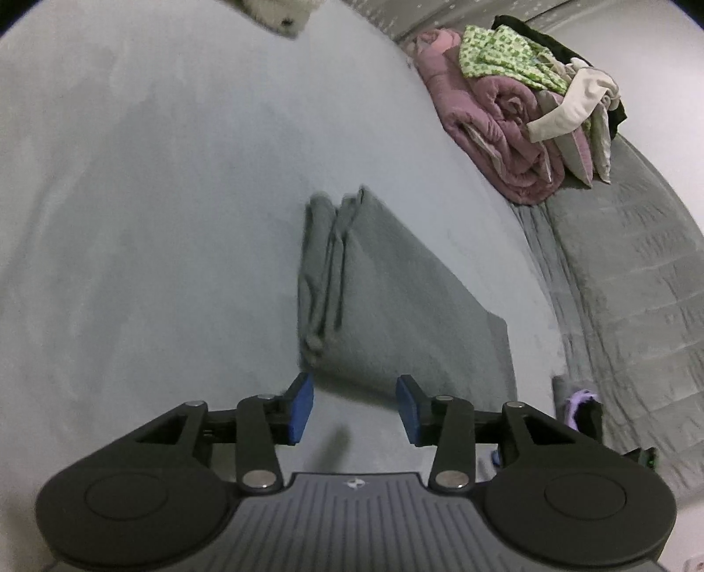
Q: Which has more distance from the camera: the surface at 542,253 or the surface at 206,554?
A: The surface at 542,253
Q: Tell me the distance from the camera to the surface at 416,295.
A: 242 millimetres
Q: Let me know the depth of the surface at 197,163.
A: 180 millimetres
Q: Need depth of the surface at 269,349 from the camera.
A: 173 millimetres
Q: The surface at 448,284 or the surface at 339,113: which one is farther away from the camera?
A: The surface at 339,113
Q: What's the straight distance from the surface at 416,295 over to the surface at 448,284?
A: 62 millimetres
